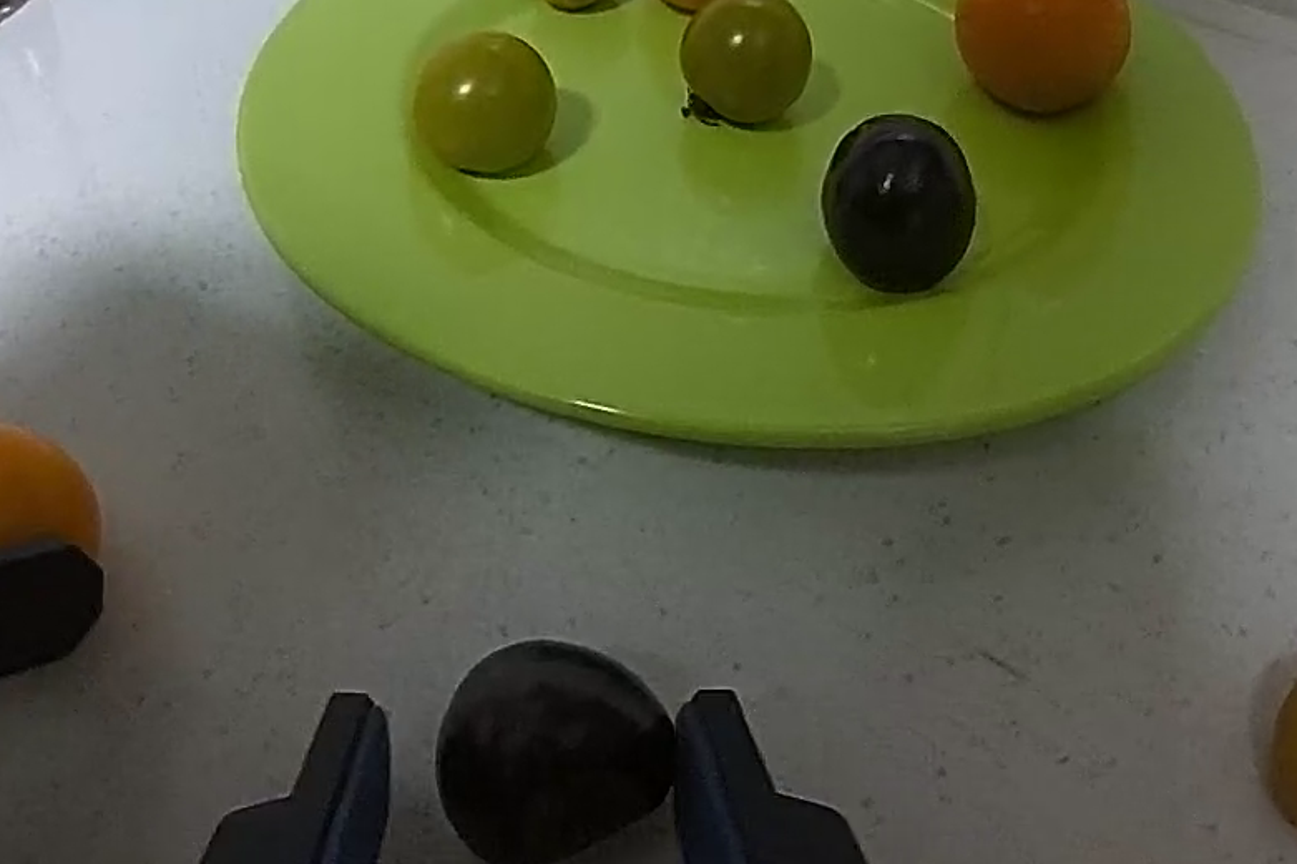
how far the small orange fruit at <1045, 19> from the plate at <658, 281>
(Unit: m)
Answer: Approximately 0.102 metres.
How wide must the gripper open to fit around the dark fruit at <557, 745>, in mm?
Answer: The dark fruit at <557, 745>: about 28 millimetres.
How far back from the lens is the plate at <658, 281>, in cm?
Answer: Close to 17.6 centimetres.
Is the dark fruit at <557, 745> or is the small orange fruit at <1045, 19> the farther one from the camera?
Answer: I'd go with the small orange fruit.
